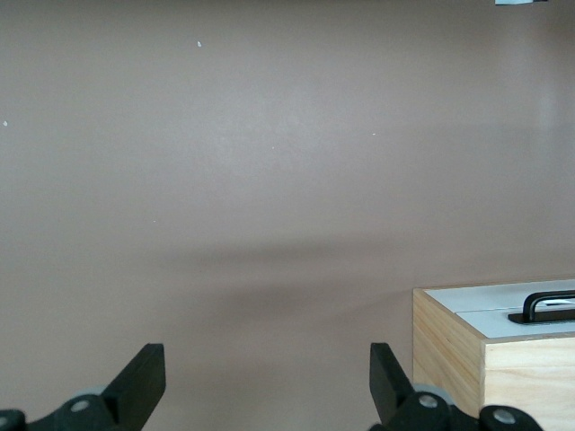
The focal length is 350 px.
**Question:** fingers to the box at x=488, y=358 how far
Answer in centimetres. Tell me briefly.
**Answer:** The box at x=488, y=358 sits 34.0 cm from the gripper's fingertips.

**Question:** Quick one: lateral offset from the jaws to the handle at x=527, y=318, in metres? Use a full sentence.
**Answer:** For the fingers to line up with the handle at x=527, y=318, the hand should shift 0.308 m right.

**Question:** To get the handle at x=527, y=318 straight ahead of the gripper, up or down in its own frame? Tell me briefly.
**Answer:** Move the gripper down.

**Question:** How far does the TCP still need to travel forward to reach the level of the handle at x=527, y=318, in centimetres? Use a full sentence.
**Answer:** For the fingertips to be even with the handle at x=527, y=318, the arm must advance 26.3 cm.

